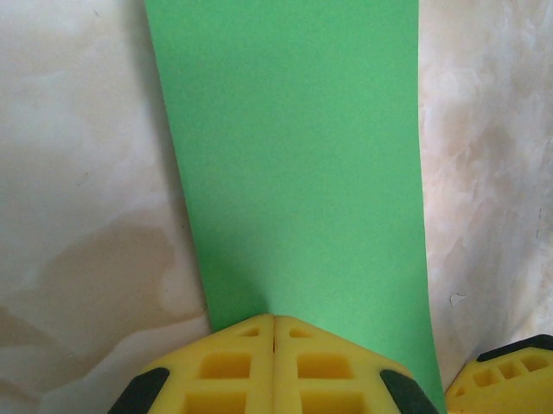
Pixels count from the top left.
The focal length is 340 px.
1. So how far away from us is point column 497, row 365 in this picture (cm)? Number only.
17.0
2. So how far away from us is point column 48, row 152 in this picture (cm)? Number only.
6.0
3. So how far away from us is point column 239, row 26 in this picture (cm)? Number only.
8.0
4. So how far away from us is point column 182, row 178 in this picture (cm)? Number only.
7.5
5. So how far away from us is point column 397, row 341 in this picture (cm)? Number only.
13.5
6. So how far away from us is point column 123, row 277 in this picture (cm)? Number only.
7.1
